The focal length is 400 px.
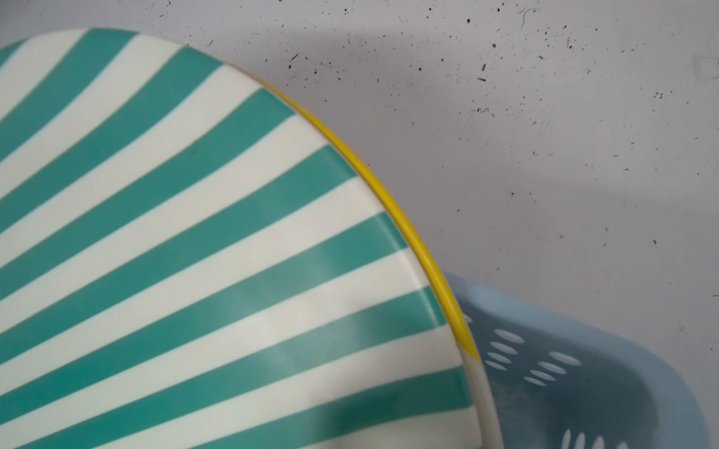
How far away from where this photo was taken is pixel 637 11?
23.1 cm

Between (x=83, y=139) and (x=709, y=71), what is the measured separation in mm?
278

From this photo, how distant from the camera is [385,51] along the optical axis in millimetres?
260

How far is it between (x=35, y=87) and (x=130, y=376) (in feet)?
0.287

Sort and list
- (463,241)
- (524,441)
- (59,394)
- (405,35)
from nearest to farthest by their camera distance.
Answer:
(59,394) < (524,441) < (463,241) < (405,35)

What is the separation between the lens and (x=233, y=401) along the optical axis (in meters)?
0.112

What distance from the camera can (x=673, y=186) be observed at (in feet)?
0.626

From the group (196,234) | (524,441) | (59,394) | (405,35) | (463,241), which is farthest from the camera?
(405,35)

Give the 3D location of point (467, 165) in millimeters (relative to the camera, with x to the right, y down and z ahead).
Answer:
(58, -29, 217)

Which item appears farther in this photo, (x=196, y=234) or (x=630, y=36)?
(x=630, y=36)

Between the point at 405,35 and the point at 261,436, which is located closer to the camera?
the point at 261,436

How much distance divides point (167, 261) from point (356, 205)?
0.060m

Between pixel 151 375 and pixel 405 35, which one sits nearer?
pixel 151 375

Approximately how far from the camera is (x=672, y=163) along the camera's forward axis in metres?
0.195

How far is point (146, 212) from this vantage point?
0.373 feet

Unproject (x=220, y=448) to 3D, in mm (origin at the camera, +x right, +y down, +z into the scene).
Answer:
(-42, 64, 115)

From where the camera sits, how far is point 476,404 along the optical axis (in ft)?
0.294

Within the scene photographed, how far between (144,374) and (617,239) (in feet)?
0.664

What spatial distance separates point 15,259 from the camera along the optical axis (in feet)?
0.431

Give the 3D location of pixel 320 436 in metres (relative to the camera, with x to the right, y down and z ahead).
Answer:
(-0.011, 0.055, 0.105)

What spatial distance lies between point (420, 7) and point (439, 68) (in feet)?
0.157

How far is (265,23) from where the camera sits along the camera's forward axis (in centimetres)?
29.5

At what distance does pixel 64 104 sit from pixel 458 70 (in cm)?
19.8
